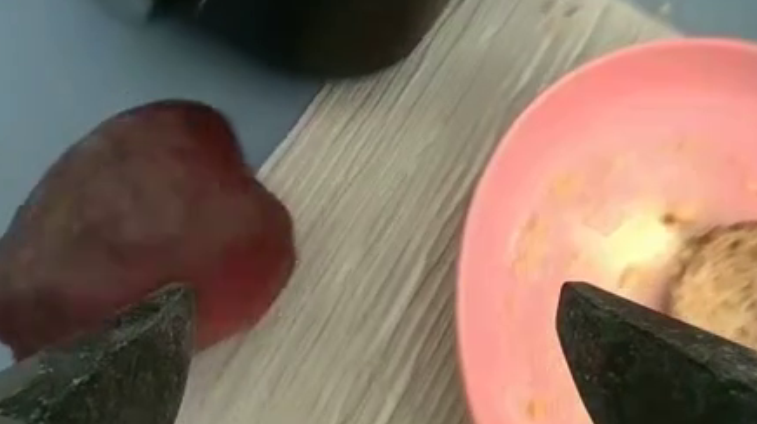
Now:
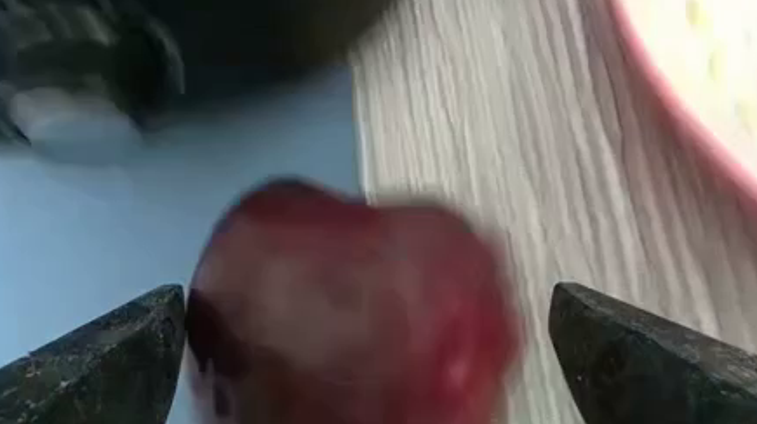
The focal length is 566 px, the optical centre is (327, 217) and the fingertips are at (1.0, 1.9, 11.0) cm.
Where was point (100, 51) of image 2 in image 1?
out of view
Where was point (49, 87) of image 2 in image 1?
out of view
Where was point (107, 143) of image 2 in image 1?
[123, 5]
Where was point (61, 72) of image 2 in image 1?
out of view
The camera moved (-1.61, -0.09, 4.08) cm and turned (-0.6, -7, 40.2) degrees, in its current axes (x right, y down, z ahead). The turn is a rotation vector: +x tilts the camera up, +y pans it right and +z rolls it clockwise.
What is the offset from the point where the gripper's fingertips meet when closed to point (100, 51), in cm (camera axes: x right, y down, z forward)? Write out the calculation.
In image 1: out of view, so can't triangulate
Depth by eye ≈ 10.5 cm
Right of the camera = (x - centre x) × depth / focal length = (100 - 327) × 10.5 / 566 = -4.2 cm
Down from the camera = (y - centre y) × depth / focal length = (51 - 217) × 10.5 / 566 = -3.1 cm
From the fingertips = (right, down, depth) - fingertips = (-4.2, -3.1, 10.5) - (1.0, 1.9, 11.0) = (-5.2, -5.0, -0.5) cm
Between the fingers? no
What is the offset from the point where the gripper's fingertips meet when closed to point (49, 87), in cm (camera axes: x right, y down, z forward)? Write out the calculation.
In image 1: out of view, so can't triangulate
Depth by eye ≈ 10.6 cm
Right of the camera = (x - centre x) × depth / focal length = (49 - 327) × 10.6 / 566 = -5.2 cm
Down from the camera = (y - centre y) × depth / focal length = (87 - 217) × 10.6 / 566 = -2.4 cm
From the fingertips = (right, down, depth) - fingertips = (-5.2, -2.4, 10.6) - (1.0, 1.9, 11.0) = (-6.2, -4.3, -0.4) cm
Between the fingers? no
